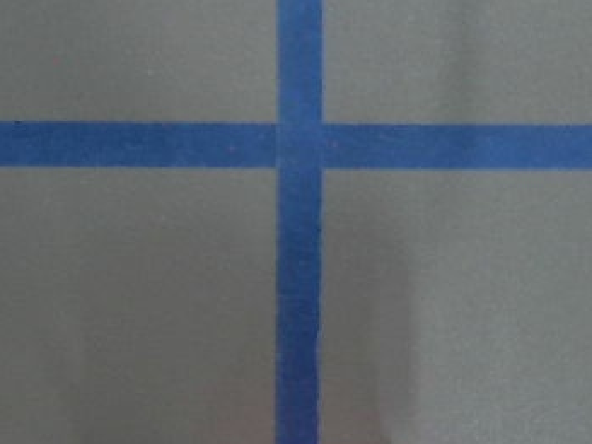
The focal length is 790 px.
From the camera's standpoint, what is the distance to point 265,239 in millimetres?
178

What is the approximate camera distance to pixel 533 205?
0.594 feet

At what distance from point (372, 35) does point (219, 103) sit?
0.037 m

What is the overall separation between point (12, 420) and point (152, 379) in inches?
1.32

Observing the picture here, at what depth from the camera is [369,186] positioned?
0.178 meters

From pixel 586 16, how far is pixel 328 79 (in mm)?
58

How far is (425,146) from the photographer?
0.178 m

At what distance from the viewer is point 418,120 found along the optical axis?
177mm

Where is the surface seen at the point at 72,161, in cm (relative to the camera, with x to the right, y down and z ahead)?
(-5.0, -1.3, 17.4)

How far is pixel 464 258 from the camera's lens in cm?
18.1

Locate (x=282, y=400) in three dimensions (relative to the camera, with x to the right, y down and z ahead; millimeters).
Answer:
(-3, 41, 182)

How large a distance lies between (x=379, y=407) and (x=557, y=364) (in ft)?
0.136

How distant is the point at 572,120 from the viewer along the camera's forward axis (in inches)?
7.06

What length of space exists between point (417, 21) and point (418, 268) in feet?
0.181

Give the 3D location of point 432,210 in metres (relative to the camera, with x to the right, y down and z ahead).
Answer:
(0.030, -0.003, 0.180)

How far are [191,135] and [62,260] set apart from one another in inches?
1.60

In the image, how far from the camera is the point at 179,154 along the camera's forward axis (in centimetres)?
17.5

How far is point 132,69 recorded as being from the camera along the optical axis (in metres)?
0.172
